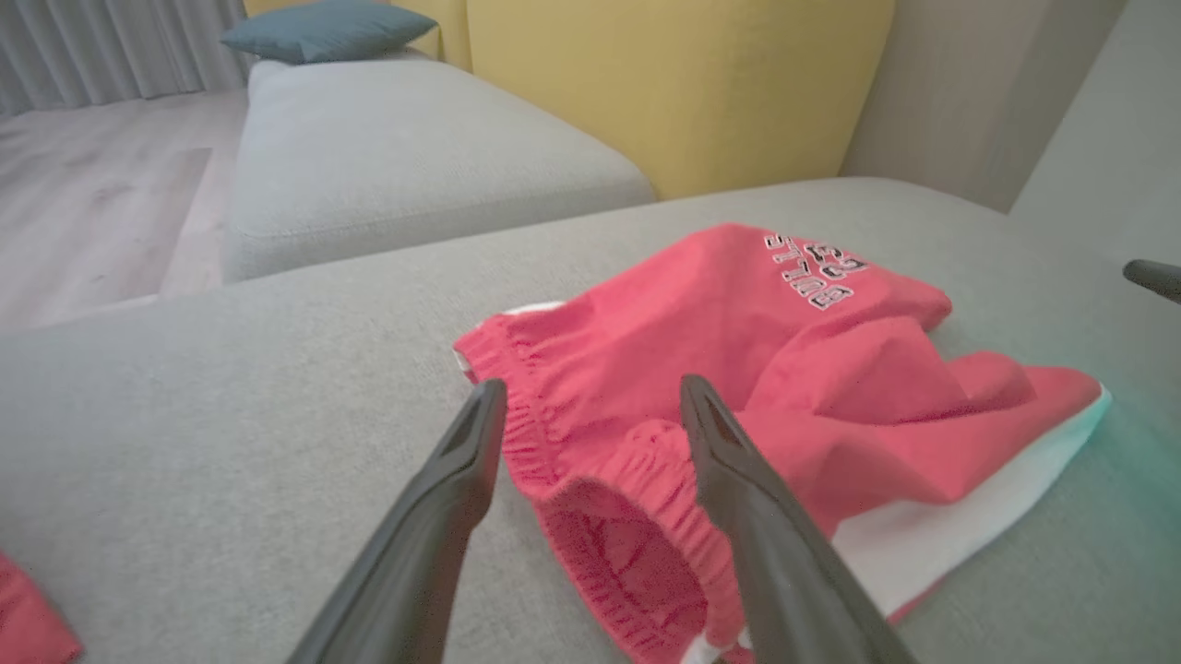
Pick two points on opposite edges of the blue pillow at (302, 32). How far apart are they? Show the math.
Physical span ≈ 64.1 cm
Edges: (221, 38), (436, 23)
Span in the image = sqrt((436 - 221)^2 + (38 - 23)^2) = 216 px
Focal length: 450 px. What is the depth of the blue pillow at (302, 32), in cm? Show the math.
Distance from the camera = focal length * physical span / span in the image = 450 * 64.1 / 216 = 133.5 cm
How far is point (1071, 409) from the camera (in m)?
0.21
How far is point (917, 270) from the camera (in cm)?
35.2
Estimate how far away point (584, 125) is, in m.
0.85
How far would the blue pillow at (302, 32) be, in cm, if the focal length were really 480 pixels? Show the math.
Distance from the camera = focal length * physical span / span in the image = 480 * 64.1 / 216 = 142.4 cm
